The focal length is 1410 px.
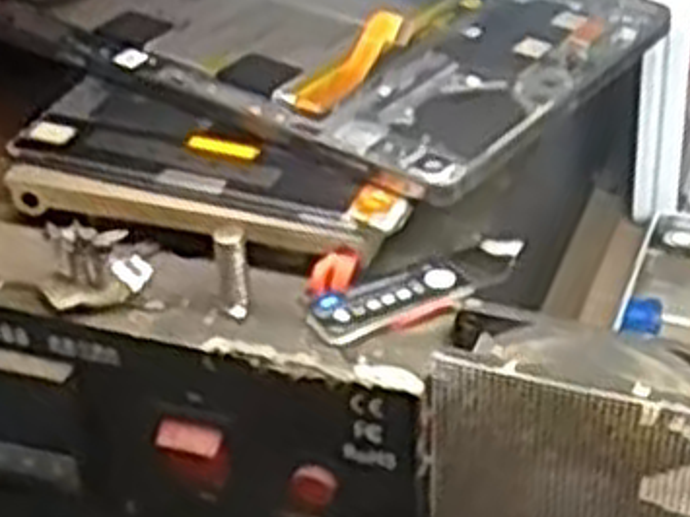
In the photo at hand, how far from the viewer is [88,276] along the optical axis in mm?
391

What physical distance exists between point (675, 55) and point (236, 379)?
223 millimetres

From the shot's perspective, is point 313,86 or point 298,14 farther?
point 298,14

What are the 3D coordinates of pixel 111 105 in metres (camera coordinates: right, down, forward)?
(-0.072, -0.047, 0.441)

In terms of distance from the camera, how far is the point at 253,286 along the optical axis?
1.283ft

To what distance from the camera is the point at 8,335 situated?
40.5cm

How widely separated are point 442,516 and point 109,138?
0.491 ft

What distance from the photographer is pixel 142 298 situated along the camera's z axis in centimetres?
39.7

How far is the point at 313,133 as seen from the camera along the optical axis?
0.41 m

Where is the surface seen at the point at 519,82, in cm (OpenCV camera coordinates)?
(5.3, -5.4, 43.0)

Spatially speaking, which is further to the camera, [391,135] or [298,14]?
[298,14]

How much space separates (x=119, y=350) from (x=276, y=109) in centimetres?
8.8

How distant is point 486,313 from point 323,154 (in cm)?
6.8

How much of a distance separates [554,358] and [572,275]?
0.16 metres

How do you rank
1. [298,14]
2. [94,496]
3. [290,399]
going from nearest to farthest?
[290,399], [94,496], [298,14]

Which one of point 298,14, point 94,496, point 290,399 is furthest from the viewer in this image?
point 298,14

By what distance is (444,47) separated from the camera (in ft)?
1.49

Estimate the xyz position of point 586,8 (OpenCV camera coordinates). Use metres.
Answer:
(0.080, -0.083, 0.469)

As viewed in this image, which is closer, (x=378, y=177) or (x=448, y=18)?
(x=378, y=177)

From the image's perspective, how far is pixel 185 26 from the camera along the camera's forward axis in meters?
0.47

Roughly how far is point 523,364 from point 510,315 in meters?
0.02

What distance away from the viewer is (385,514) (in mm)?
392

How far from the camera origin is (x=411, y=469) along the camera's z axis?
0.38m
